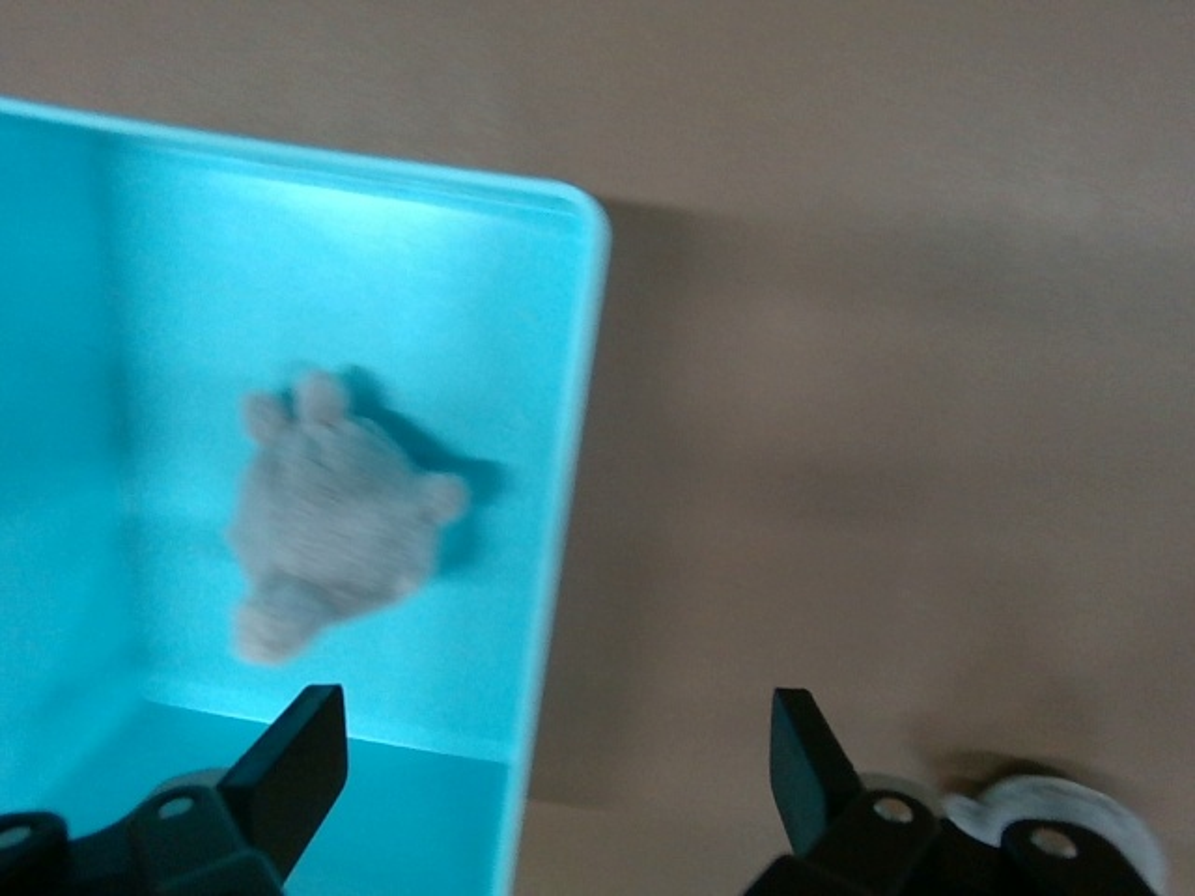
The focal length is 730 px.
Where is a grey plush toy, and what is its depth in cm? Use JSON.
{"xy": [333, 536], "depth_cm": 30.3}
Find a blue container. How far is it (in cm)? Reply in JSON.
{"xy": [180, 266], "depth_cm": 32.2}
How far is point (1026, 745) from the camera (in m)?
0.39
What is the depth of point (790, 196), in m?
0.30
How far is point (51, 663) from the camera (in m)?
0.34
